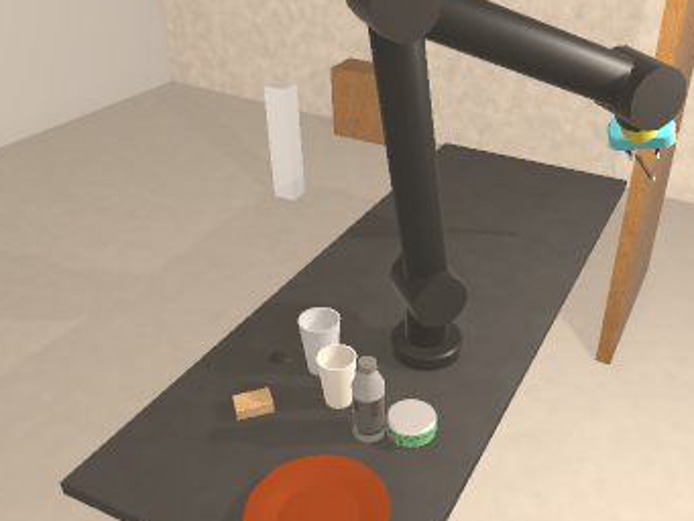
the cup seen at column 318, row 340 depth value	1.3 m
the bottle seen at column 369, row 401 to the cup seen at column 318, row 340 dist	0.2 m
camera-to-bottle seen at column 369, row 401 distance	1.2 m
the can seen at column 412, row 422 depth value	1.2 m
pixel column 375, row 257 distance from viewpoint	1.7 m
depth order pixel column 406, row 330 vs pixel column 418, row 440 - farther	pixel column 406, row 330
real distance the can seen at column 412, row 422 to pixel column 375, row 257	0.6 m
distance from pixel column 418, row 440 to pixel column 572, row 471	1.0 m
